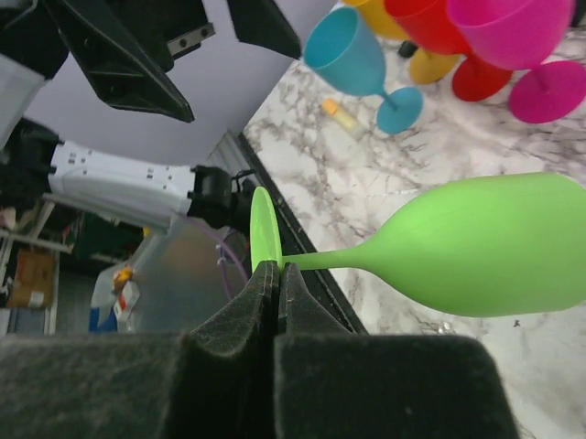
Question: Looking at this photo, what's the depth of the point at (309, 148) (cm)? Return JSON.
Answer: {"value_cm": 63.8}

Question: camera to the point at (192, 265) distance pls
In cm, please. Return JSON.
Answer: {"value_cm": 79.2}

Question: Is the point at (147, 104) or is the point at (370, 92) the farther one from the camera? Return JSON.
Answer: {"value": "point at (370, 92)"}

